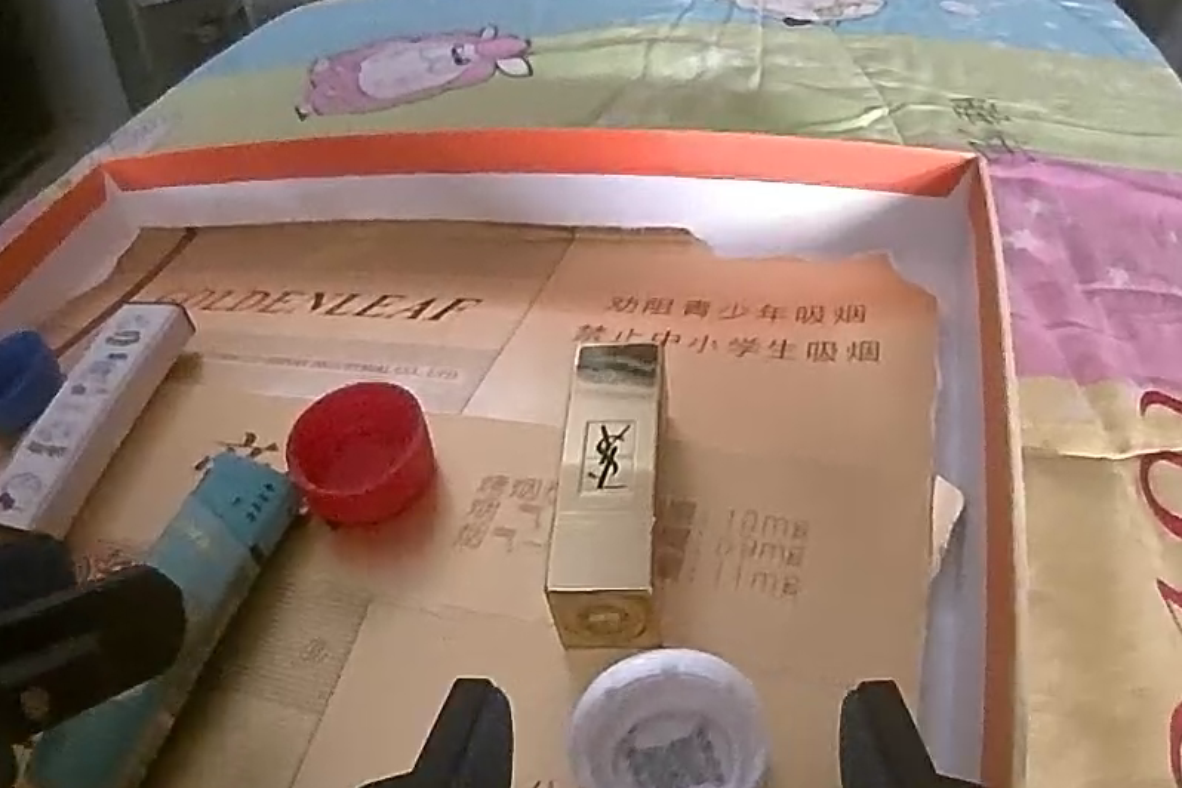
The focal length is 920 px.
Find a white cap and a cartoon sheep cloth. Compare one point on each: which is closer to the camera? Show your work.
White cap: at (670, 725), depth ≈ 13.7 cm
Cartoon sheep cloth: at (374, 77), depth ≈ 38.7 cm
Comparison: 13.7 < 38.7
Answer: white cap
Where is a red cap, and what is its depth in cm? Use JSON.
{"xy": [357, 451], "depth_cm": 18.4}
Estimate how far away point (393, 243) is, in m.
0.263
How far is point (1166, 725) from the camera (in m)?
0.140
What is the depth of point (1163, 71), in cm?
36.6
